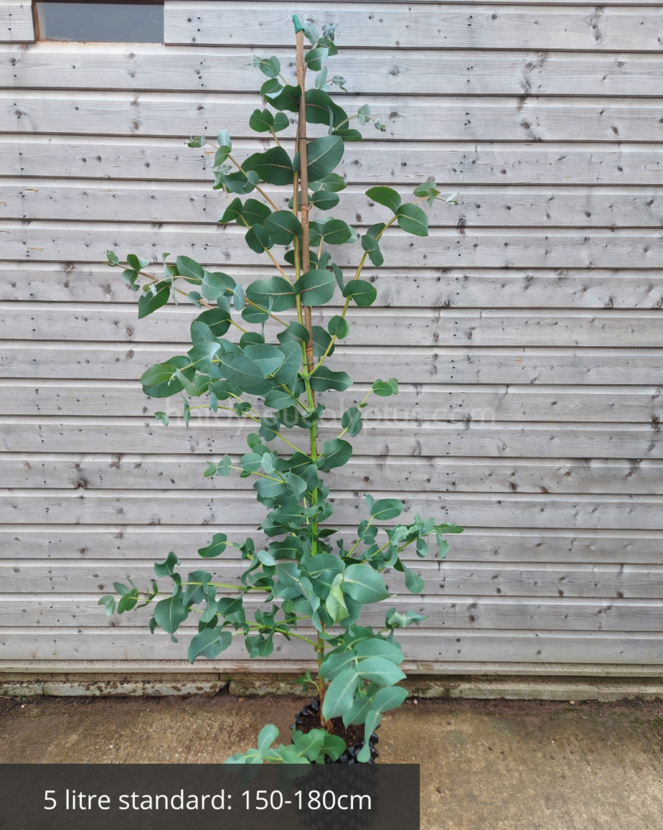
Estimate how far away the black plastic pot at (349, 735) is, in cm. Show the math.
Edges: (295, 715), (373, 761)
Actual span ≈ 26.0 cm
Span in pixels = √((373 − 295)² + (761 − 715)²) = 91 px
Focal length ≈ 490 px
Depth = focal length × actual span / span in pixels = 490 × 26.0 / 91 = 140.0 cm
